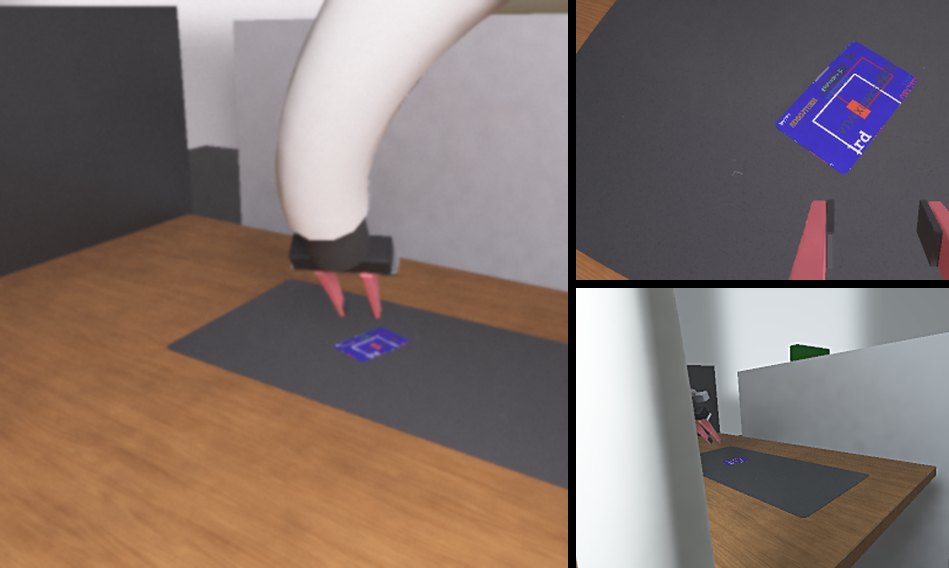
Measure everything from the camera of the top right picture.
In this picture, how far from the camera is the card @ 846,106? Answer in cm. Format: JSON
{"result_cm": 24.0}
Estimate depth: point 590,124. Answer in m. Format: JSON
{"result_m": 0.260}
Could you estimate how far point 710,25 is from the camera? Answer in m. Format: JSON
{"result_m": 0.284}
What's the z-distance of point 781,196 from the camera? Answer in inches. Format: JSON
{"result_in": 8.7}
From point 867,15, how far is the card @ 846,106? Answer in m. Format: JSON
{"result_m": 0.082}
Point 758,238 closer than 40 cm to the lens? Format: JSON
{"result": true}
